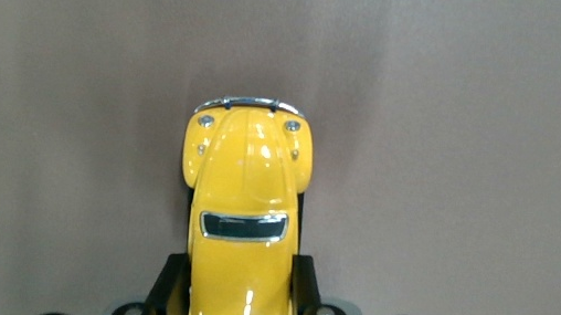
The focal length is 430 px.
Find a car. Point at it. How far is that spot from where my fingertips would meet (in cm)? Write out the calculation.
Where the fingertips would meet: pixel (242, 280), depth ≈ 16.4 cm
Car: pixel (247, 149), depth ≈ 14.7 cm
Ahead = object depth − fingertip depth = 14.7 − 16.4 = -1.7 cm
Right of the fingertips ≈ 0.3 cm
Down from the fingertips ≈ -5.1 cm
Distance = √(ahead² + right² + down²) = √((-1.7)² + 0.3² + (-5.1)²) = 5.4 cm
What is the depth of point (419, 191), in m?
0.17
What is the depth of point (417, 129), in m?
0.17
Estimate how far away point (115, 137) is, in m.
0.17
